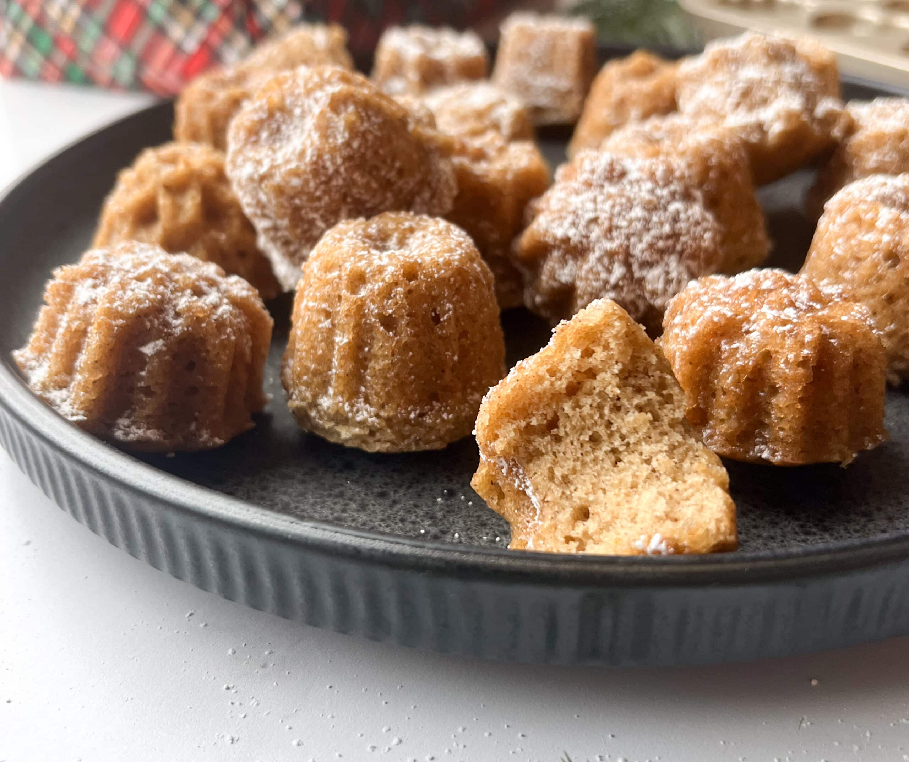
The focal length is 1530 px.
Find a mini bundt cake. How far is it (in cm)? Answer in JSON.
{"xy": [600, 448], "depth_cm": 21.6}
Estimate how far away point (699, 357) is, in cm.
23.5
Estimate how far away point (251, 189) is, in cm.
26.3
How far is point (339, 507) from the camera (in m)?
0.231
